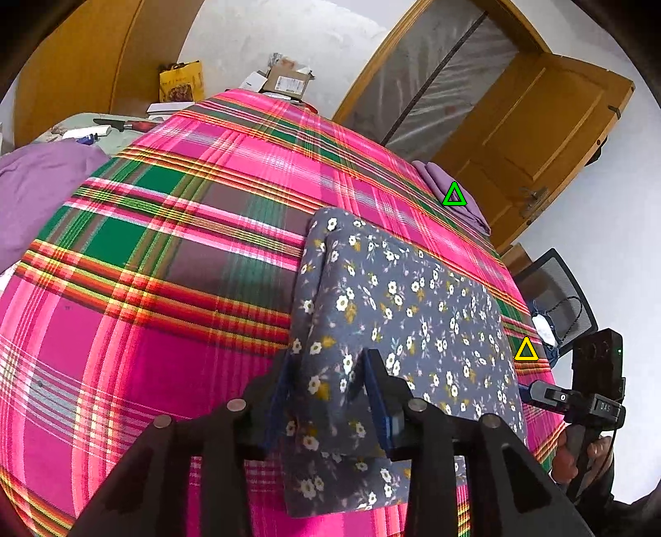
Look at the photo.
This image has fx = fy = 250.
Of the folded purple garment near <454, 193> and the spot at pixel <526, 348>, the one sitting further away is the folded purple garment near <454, 193>.
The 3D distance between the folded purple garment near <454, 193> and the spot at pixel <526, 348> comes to 392 mm.
